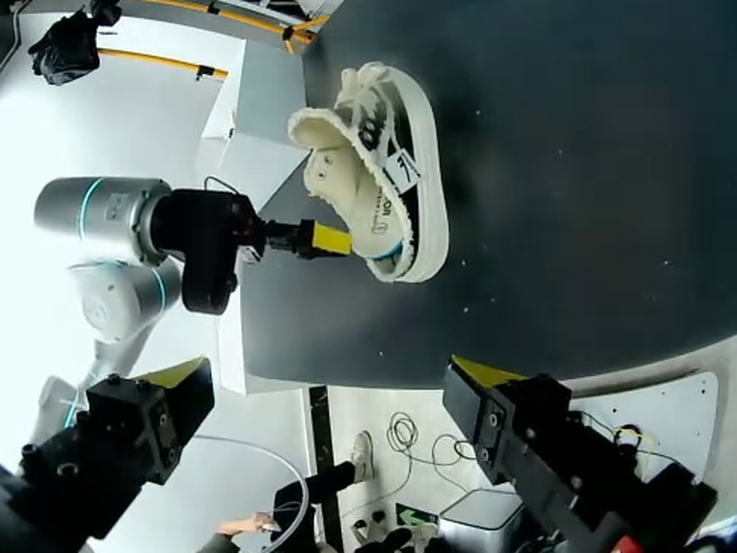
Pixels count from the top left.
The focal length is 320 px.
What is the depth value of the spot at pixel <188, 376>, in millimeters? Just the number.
85
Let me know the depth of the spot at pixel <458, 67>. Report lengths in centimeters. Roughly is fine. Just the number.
28
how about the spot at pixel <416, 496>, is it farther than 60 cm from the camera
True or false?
true
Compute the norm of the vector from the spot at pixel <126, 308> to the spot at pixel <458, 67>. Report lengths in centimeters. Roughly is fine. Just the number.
44
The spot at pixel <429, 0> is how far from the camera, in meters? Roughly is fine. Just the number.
0.30
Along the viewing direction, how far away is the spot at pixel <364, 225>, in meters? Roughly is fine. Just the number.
0.30
